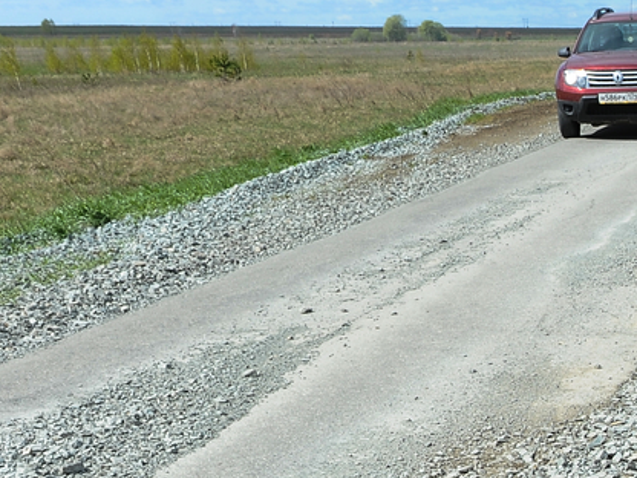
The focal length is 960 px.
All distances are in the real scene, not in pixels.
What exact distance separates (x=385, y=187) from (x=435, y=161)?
7.71 feet

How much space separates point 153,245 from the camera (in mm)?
9959

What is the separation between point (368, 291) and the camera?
25.7 ft

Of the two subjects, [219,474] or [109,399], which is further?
[109,399]

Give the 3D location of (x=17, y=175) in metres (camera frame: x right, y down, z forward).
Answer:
(-5.70, -1.20, 18.06)

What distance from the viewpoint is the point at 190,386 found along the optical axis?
19.1ft

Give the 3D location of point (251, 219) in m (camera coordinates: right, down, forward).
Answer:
(-0.79, -0.23, 11.35)

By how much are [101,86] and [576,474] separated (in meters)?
44.0

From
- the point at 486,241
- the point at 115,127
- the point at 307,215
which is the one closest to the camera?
the point at 486,241

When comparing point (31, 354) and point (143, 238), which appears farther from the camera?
point (143, 238)

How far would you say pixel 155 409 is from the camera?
548 cm

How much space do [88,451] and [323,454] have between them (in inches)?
48.0

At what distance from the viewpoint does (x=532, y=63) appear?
63.8 metres

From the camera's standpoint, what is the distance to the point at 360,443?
195 inches

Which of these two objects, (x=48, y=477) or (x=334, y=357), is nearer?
(x=48, y=477)

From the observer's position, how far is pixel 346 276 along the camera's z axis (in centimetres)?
835

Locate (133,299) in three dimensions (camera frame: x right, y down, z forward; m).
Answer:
(-1.53, 0.50, 7.92)

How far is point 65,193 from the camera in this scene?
52.7ft

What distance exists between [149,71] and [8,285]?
57569 mm

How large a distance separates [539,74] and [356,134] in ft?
85.0

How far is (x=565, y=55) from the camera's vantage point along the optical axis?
1605 cm

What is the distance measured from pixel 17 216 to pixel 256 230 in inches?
193

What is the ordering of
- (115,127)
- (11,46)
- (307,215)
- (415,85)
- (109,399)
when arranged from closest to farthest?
(109,399) → (307,215) → (115,127) → (415,85) → (11,46)
